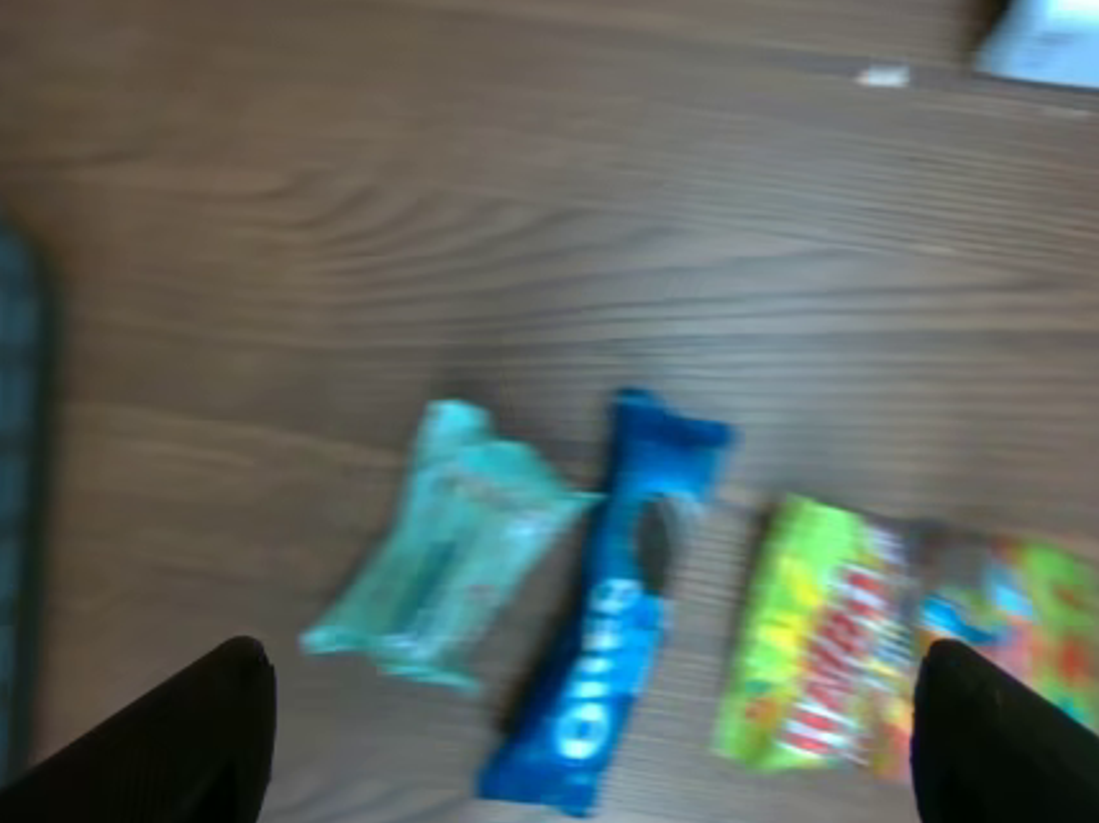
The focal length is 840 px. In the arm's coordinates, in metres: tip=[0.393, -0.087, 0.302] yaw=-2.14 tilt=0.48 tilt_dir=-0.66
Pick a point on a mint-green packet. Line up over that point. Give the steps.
Mint-green packet: at (488, 506)
Spot straight below the gripper: (554, 481)
Error right in the picture ~ -0.029 m
Error up in the picture ~ -0.010 m
Picture right, in the arm's axes = (cos(yaw), sin(yaw)) = (cos(-2.14), sin(-2.14)) = (-0.539, -0.842)
Picture up, in the arm's axes = (-sin(yaw), cos(yaw)) = (0.842, -0.539)
Move = error right * picture right + error up * picture up = -0.029 * (-0.539, -0.842) + (-0.010) * (0.842, -0.539) = (0.007, 0.030) m
Goal = tip + move = (0.393, -0.087) + (0.007, 0.030) = (0.400, -0.057) m
Length of the move = sqrt(0.007**2 + 0.030**2) = 0.031 m
Lined up before moving (within 0.02 m)? 0.031 >= 0.02, so no
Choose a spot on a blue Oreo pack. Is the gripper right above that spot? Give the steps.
Blue Oreo pack: at (544, 773)
Spot straight below the gripper: (554, 481)
Error right in the picture ~ -0.004 m
Error up in the picture ~ -0.128 m
Picture right, in the arm's axes = (cos(yaw), sin(yaw)) = (cos(-2.14), sin(-2.14)) = (-0.539, -0.842)
Picture up, in the arm's axes = (-sin(yaw), cos(yaw)) = (0.842, -0.539)
Move = error right * picture right + error up * picture up = -0.004 * (-0.539, -0.842) + (-0.128) * (0.842, -0.539) = (-0.106, 0.072) m
Goal = tip + move = (0.393, -0.087) + (-0.106, 0.072) = (0.287, -0.015) m
Length of the move = sqrt((-0.106)**2 + 0.072**2) = 0.128 m
Lined up (within 0.02 m)? 0.128 >= 0.02, so no
